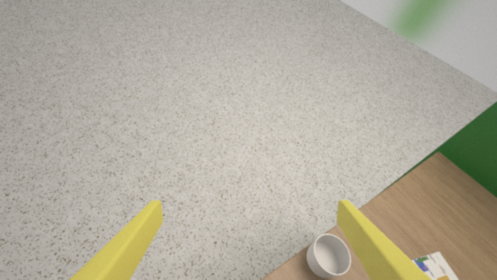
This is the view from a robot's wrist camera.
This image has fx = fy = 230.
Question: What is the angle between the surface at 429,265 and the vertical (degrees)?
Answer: 90

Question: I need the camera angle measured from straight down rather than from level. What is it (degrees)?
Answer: 41

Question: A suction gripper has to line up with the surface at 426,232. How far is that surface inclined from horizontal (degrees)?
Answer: 0

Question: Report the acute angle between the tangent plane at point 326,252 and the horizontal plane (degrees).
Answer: 0

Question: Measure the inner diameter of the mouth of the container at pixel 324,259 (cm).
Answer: 7

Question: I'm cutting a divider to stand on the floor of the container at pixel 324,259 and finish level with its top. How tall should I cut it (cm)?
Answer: 4

